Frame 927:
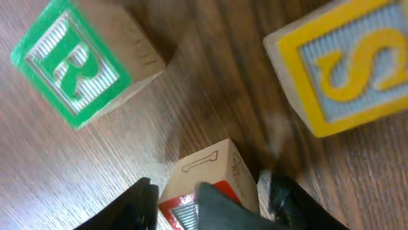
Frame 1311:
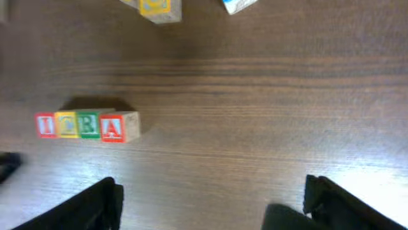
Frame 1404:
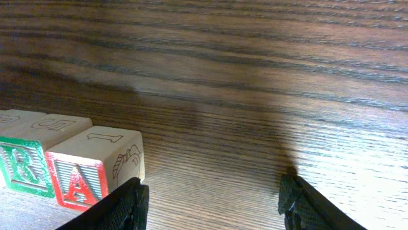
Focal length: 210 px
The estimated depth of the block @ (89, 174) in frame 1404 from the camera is 8.6 centimeters.
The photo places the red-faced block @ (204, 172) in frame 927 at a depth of 7.8 centimeters.
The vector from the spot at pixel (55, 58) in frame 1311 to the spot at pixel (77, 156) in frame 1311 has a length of 13.0 centimeters.
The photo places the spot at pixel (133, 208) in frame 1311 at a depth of 26.6 centimeters.
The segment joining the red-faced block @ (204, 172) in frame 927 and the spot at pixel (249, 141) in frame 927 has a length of 2.8 centimeters.
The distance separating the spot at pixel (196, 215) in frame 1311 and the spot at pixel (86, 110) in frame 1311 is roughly 18.1 centimeters.
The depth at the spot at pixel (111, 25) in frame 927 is 6.7 centimeters.
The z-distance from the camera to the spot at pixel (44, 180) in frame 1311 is 29.8 centimeters.
